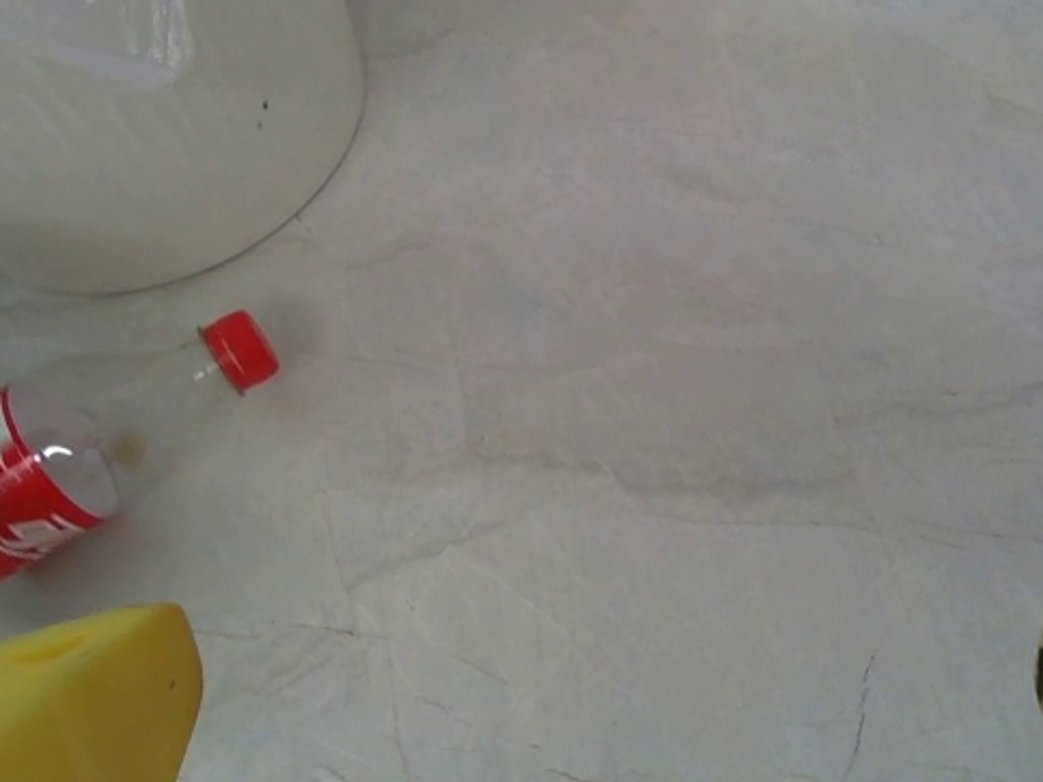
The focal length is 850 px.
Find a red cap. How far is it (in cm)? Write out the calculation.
Location: (235, 339)
Endpoints: (225, 316), (257, 382)
Size in the image = √((257 − 225)² + (382 − 316)²) = 73 px
Real size ≈ 3.0 cm
Depth = focal length × real size ÷ size in the image = 850 × 3.0 ÷ 73 = 34.9 cm
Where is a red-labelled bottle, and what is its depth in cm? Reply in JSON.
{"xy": [24, 468], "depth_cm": 29.2}
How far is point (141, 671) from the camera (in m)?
0.083
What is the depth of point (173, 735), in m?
0.090
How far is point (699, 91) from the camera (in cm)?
43.5
